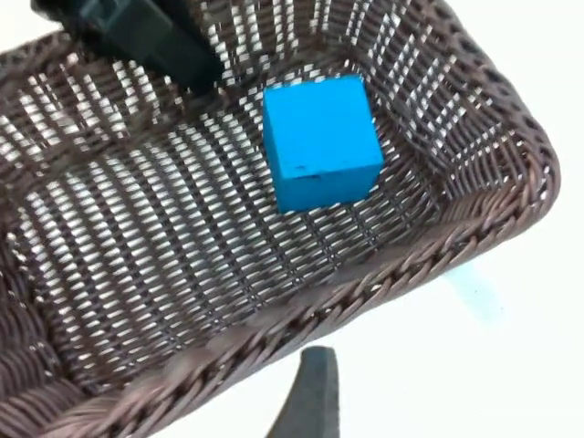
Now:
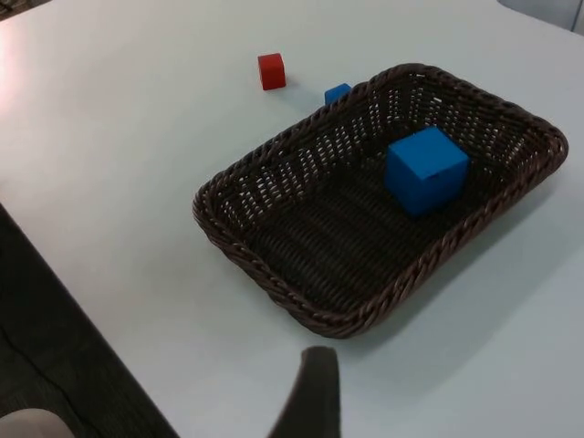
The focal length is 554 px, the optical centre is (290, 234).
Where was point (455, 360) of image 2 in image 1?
out of view
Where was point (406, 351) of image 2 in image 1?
out of view
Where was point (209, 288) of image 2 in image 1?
out of view
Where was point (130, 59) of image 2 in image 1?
hidden
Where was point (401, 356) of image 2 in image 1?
out of view
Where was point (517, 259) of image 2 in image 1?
out of view
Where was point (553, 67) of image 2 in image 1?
out of view
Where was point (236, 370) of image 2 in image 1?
out of view
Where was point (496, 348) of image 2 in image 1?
out of view
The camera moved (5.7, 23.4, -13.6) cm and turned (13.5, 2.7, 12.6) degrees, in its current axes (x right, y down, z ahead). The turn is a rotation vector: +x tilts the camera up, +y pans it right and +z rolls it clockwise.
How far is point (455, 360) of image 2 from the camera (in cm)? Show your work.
In image 1: out of view, so can't triangulate
Depth ≈ 42.8 cm
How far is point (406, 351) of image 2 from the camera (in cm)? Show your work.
In image 1: out of view, so can't triangulate
Depth ≈ 43.6 cm
